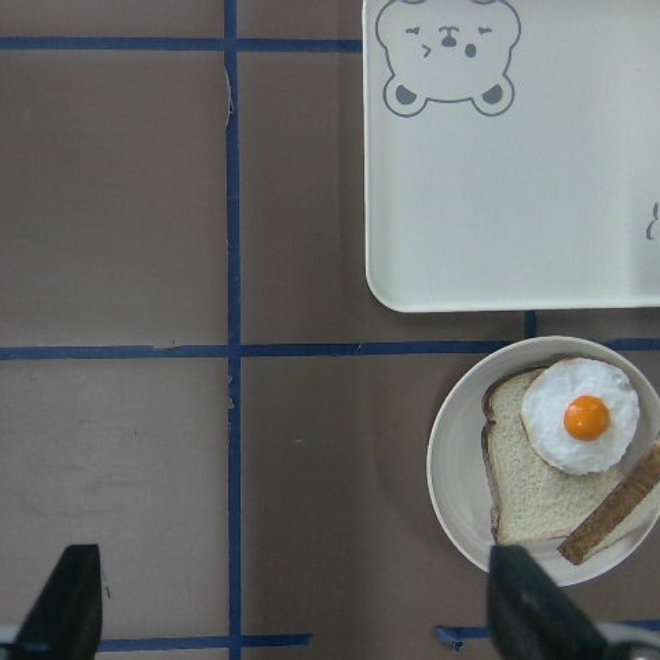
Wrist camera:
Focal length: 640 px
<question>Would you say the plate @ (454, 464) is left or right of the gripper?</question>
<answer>right</answer>
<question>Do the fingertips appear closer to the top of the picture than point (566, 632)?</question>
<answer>yes</answer>
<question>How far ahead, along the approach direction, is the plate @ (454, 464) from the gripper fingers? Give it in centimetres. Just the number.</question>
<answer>34.1</answer>
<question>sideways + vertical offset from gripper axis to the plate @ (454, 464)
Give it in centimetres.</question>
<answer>right by 15.5, down by 8.6</answer>
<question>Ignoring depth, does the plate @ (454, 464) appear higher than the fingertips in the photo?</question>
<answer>yes</answer>
